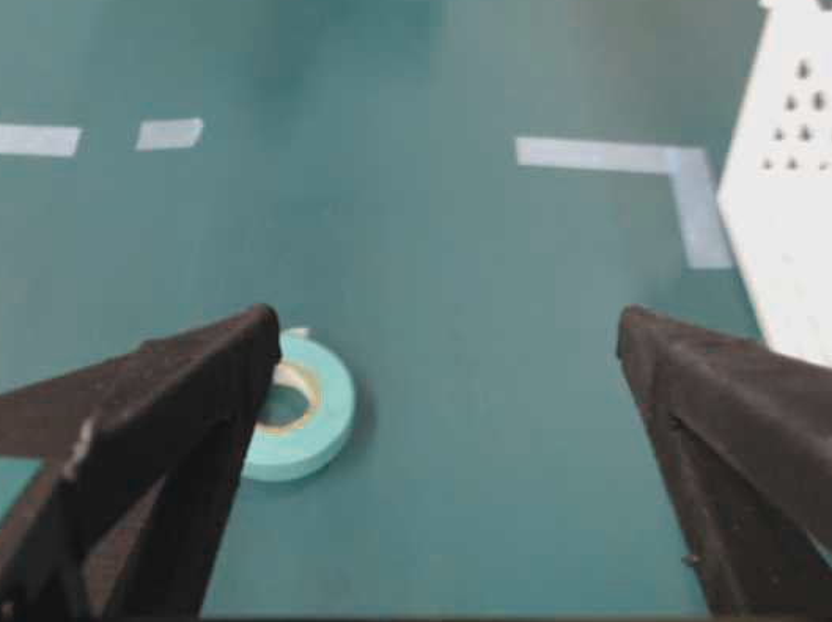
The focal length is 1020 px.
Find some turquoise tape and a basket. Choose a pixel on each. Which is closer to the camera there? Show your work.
Turquoise tape: at (291, 451), depth ≈ 34.1 cm
Basket: at (826, 190), depth ≈ 45.0 cm
Compare the depths: 34.1 < 45.0
Answer: turquoise tape
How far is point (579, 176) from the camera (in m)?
0.453
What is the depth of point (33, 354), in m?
0.373
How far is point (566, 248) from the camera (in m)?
0.425
